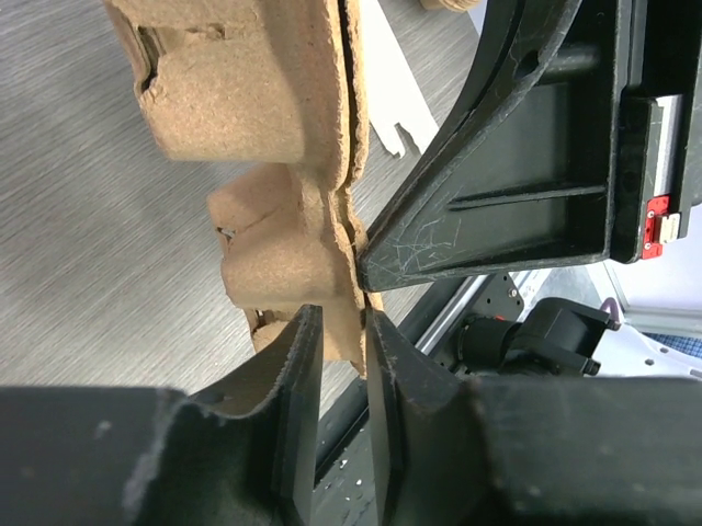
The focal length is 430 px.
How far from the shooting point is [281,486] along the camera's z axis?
0.206 feet

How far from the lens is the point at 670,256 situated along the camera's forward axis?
1.956 feet

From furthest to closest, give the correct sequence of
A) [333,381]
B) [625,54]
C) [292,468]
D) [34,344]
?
[333,381], [34,344], [625,54], [292,468]

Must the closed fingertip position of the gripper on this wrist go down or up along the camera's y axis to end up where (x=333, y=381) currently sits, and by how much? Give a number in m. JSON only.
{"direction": "down", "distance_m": 0.088}

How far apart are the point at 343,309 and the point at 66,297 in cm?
22.6

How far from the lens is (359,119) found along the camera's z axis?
0.104 meters

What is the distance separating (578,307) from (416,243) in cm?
30.4

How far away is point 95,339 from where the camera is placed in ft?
0.951

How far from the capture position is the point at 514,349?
1.251ft

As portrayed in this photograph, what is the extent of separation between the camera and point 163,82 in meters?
0.099

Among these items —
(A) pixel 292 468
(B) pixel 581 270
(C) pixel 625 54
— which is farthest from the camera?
(B) pixel 581 270

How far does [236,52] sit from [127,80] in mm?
260

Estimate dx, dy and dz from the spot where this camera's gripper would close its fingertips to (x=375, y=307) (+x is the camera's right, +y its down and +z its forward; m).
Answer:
(0.011, -0.004, 0.000)

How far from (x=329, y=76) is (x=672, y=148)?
102 mm

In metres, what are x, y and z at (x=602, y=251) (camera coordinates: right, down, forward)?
(0.081, -0.005, 0.139)

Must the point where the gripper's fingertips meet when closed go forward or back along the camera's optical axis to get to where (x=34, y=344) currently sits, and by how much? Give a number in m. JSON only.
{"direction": "forward", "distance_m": 0.122}

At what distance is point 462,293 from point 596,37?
385mm

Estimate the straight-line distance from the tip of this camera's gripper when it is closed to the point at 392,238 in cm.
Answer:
3.3

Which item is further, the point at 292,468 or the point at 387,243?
the point at 387,243

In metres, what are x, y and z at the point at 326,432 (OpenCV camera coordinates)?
(-0.024, 0.155, 0.398)

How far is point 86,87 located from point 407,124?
28.0 centimetres

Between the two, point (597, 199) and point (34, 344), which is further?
point (34, 344)

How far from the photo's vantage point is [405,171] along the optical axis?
443 mm

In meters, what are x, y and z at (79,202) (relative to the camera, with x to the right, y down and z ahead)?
(-0.182, -0.042, 0.285)

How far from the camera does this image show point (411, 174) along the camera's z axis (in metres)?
0.147

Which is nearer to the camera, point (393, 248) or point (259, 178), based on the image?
point (393, 248)

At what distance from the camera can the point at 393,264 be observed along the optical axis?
0.463 ft
